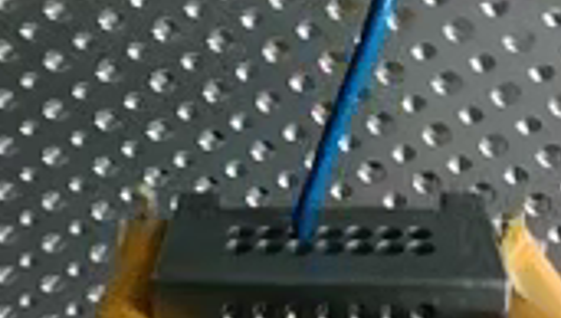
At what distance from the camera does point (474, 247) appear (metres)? Somewhere near 0.121 m.
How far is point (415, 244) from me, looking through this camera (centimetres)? It's about 12.2 cm away.
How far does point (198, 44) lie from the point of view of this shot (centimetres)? It's about 34.7 cm away.
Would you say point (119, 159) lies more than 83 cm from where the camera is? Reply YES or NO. NO
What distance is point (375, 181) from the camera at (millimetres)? Close to 359 mm.
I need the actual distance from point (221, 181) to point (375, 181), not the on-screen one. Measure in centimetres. I get 5.8 cm.
